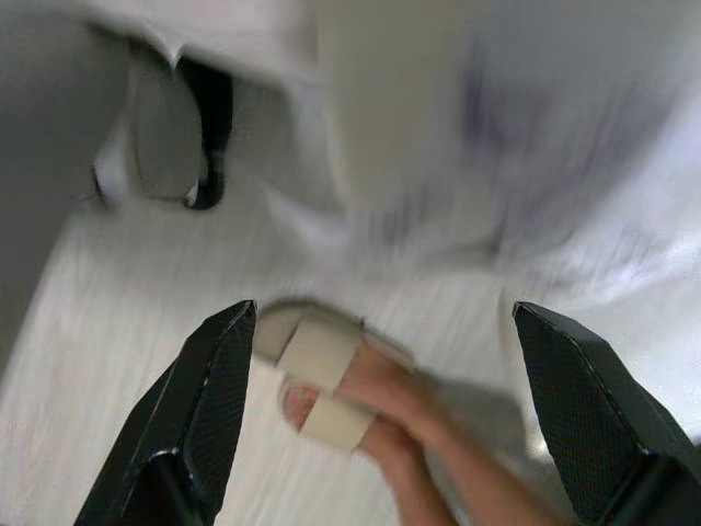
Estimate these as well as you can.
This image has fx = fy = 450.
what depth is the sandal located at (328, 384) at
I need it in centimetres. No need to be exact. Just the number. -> 58
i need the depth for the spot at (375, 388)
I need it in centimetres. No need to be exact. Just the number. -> 58
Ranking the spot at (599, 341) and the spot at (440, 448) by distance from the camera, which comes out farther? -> spot at (440, 448)
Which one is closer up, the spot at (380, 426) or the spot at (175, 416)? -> spot at (175, 416)
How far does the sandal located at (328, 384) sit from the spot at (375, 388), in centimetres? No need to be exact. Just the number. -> 6
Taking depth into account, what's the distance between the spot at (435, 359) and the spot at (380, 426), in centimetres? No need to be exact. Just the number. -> 12
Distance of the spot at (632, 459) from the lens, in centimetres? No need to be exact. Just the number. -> 7
